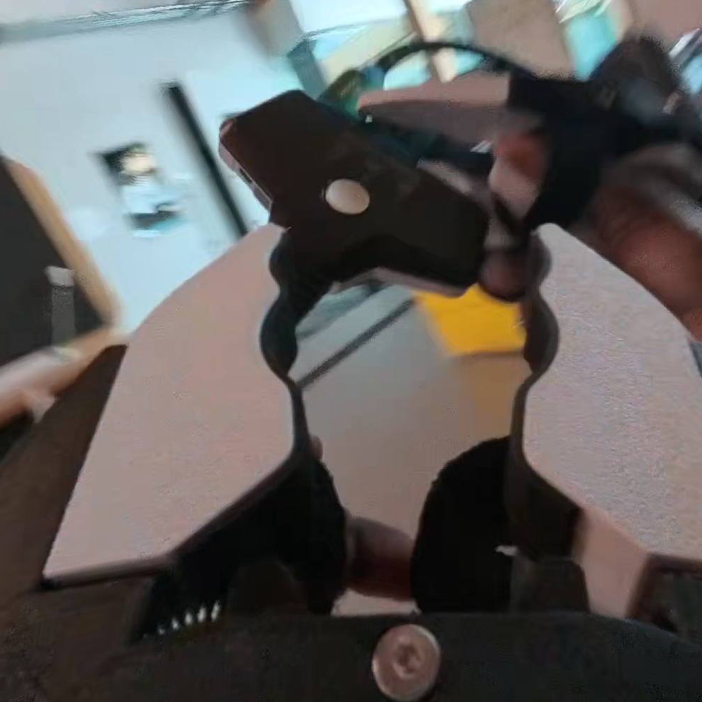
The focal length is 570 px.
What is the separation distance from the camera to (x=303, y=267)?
0.150 metres

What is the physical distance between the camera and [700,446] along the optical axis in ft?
0.233

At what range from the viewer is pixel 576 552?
0.227 feet

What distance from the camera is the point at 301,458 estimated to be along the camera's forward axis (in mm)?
76

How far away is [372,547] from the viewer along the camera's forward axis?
0.602ft
